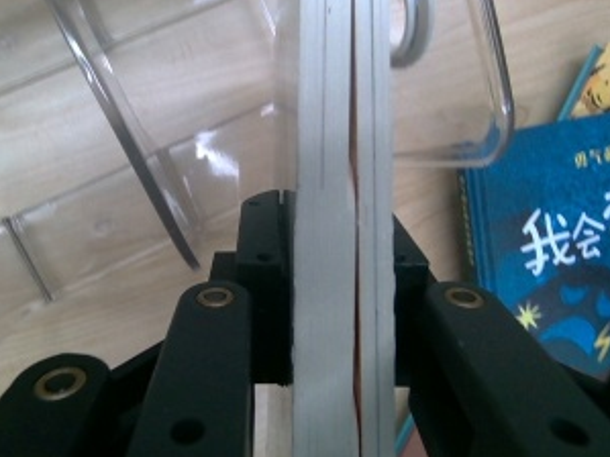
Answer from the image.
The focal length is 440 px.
### How far does the spot at pixel column 7, row 243 lie from the point of view of this shot?
Close to 20.7 cm.

### So which is further, the spot at pixel column 19, row 121 or the spot at pixel column 351, row 182?
That's the spot at pixel column 19, row 121.

### Could you figure out which of the spot at pixel column 27, row 223 and the spot at pixel column 517, row 249 is farther away?
The spot at pixel column 517, row 249 is farther.

### delta depth the spot at pixel column 256, row 43 vs the spot at pixel column 445, row 337?
15.5 cm behind.

### Say how far the spot at pixel column 351, row 182 is from the spot at pixel column 7, row 243.
Around 20.6 cm.

### How far is the spot at pixel column 256, row 43 to the spot at pixel column 445, row 337?
Looks like 19.7 cm.

